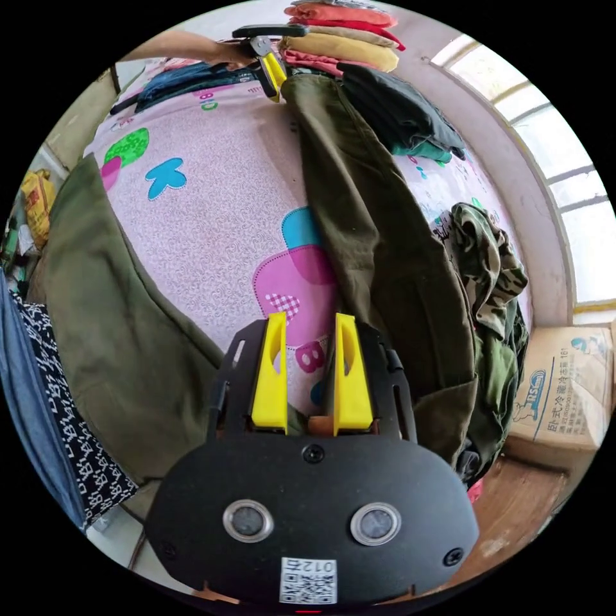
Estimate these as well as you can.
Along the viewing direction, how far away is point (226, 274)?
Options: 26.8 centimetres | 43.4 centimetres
26.8 centimetres
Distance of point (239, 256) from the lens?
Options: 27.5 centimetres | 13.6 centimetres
27.5 centimetres
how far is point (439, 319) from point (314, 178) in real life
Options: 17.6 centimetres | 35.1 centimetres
35.1 centimetres
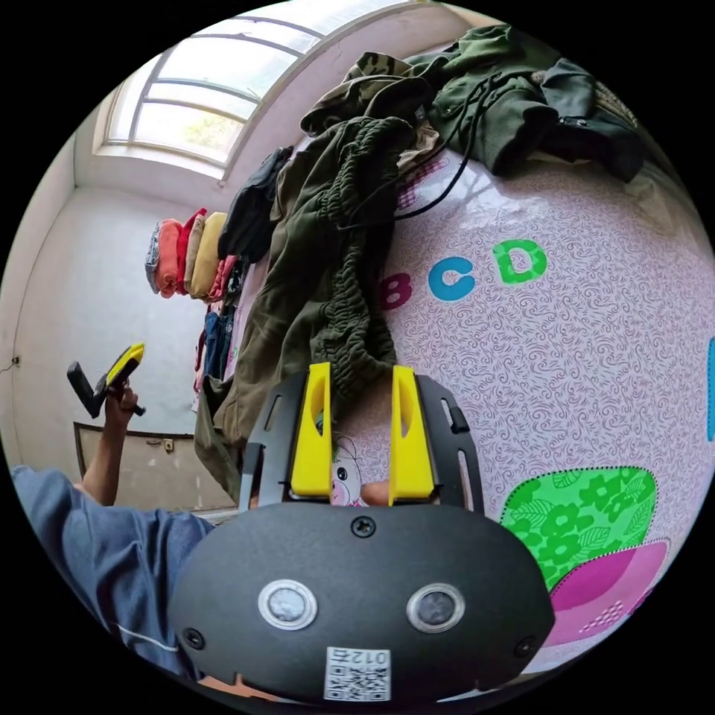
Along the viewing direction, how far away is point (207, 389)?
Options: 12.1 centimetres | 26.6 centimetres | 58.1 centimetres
58.1 centimetres
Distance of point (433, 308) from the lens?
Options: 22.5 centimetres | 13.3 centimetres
22.5 centimetres
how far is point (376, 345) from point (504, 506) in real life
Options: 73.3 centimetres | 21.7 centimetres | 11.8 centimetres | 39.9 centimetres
21.7 centimetres
